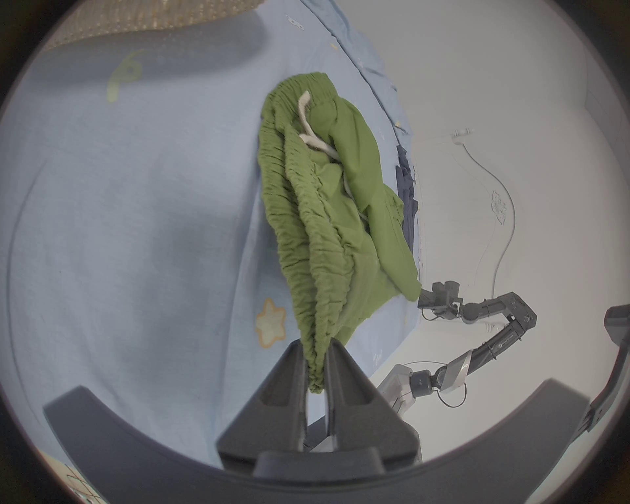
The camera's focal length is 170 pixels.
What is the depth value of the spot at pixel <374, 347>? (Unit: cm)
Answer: 29.7 centimeters.
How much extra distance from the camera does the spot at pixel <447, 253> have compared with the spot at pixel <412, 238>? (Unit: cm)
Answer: 16.4 centimeters.
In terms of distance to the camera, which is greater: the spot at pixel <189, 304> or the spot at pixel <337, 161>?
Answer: The spot at pixel <337, 161>.
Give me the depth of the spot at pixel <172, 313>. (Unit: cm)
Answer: 7.3 centimeters.
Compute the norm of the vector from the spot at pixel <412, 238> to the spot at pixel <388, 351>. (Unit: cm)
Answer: 51.1 centimeters.
